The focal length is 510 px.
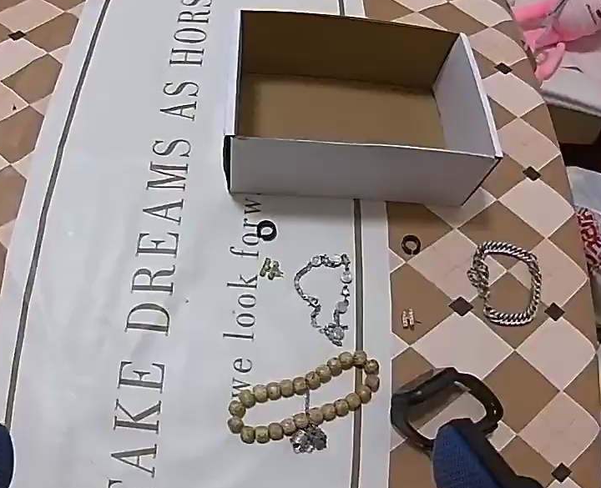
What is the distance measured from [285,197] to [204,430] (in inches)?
6.67

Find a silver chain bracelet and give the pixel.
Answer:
(507,283)

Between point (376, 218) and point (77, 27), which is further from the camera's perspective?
point (77, 27)

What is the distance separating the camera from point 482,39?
46.8cm

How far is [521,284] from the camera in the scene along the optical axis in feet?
1.19

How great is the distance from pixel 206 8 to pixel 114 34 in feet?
0.29

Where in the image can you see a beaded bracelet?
(304, 397)

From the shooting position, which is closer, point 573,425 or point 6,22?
point 573,425

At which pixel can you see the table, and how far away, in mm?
[66, 241], 329 mm

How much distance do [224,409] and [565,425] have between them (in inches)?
9.68

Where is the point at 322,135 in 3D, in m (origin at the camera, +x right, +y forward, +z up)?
(0.018, 0.388, 0.083)

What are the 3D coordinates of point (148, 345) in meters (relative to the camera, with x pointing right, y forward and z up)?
(-0.095, 0.309, -0.064)

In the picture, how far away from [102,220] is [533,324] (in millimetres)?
322

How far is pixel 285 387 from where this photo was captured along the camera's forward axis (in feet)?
1.00

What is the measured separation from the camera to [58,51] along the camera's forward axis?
0.40 m

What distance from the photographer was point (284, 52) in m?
0.39

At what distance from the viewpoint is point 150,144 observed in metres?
0.37

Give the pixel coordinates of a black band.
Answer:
(441, 404)

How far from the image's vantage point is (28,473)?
0.863ft

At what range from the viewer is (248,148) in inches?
12.10

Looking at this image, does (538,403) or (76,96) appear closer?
(538,403)

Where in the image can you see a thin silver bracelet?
(327, 295)
